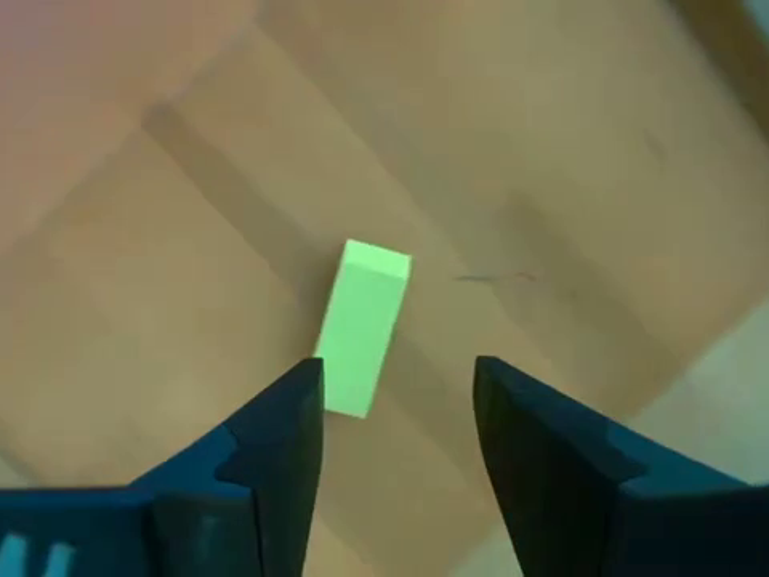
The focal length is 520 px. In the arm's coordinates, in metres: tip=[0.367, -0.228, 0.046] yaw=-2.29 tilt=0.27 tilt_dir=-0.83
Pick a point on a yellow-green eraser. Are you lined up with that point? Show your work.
Yellow-green eraser: at (372, 274)
Spot straight below the gripper: (388, 341)
Error right in the picture ~ -0.005 m
Error up in the picture ~ 0.019 m
Picture right, in the arm's axes = (cos(yaw), sin(yaw)) = (cos(-2.29), sin(-2.29)) = (-0.659, -0.752)
Picture up, in the arm's axes = (-sin(yaw), cos(yaw)) = (0.752, -0.659)
Move = error right * picture right + error up * picture up = -0.005 * (-0.659, -0.752) + 0.019 * (0.752, -0.659) = (0.018, -0.009) m
Target = tip + move = (0.367, -0.228) + (0.018, -0.009) = (0.385, -0.237) m
Length of the move = sqrt(0.018**2 + (-0.009)**2) = 0.02012 m
Lined up (within 0.02 m)? 0.02012 >= 0.02, so no
